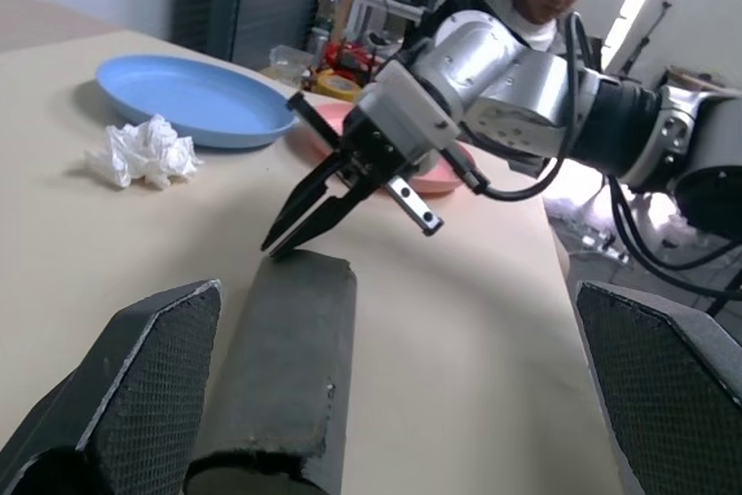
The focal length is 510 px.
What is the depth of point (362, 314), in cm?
33.0
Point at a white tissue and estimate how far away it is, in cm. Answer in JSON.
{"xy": [149, 150], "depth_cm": 38.5}
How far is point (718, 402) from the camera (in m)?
0.063
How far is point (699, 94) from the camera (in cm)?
31.4
